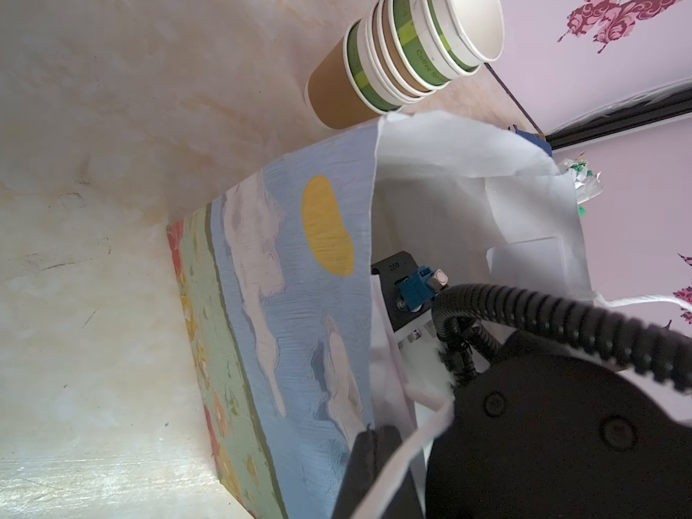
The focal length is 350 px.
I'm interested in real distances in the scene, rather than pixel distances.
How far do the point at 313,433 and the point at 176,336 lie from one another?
207mm

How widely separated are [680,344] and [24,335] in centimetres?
33.3

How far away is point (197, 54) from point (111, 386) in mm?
268

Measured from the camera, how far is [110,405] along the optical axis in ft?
0.888

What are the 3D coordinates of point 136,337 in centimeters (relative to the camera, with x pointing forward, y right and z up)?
(28.2, -16.0, -5.6)

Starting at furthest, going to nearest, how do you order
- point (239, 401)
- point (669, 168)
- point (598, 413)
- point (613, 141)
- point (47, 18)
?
point (613, 141)
point (669, 168)
point (47, 18)
point (239, 401)
point (598, 413)

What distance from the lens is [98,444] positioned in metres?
0.265

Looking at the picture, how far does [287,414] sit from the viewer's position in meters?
0.154

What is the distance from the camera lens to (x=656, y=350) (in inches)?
2.74

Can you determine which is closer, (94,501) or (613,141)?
(94,501)

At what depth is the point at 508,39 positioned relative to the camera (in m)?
0.661

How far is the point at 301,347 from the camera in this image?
0.435 ft

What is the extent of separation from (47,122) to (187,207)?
101 mm

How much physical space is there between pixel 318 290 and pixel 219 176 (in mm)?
249

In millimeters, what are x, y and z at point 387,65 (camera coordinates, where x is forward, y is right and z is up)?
(288, 36, 153)

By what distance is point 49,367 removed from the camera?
9.91 inches

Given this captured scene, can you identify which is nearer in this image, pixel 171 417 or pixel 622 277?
pixel 171 417

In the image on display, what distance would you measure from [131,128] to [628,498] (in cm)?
34.7

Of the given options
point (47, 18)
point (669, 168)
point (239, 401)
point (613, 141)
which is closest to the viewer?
point (239, 401)

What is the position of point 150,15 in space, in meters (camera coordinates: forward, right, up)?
(0.301, -0.162, 0.191)

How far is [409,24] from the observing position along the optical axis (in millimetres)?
260

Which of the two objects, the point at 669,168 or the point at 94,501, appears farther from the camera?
the point at 669,168

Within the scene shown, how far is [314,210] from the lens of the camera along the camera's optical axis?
0.116 m
